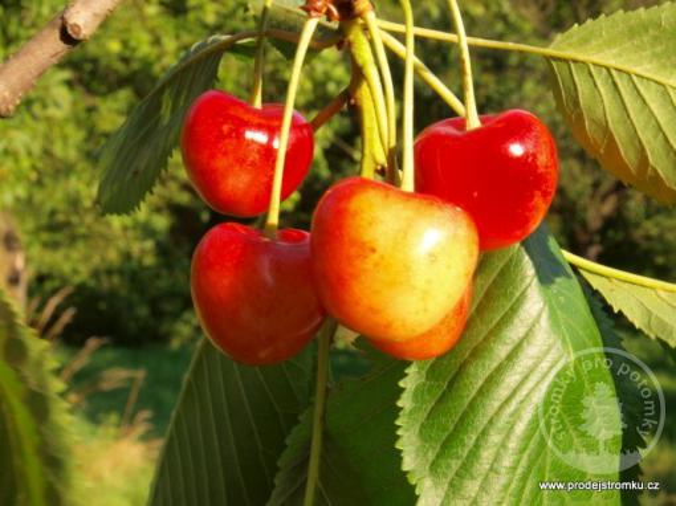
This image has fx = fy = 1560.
| distance from camera to the cherry at pixel <390, 257> | 21.1 centimetres |
| distance from camera to the cherry fruit cluster | 21.1 centimetres |
| distance from camera to the cherry stem at pixel <288, 126> | 23.6 centimetres |
| distance from camera to the spot at <16, 429> | 17.5 centimetres |
| distance from camera to the spot at <529, 147> | 23.0 centimetres |
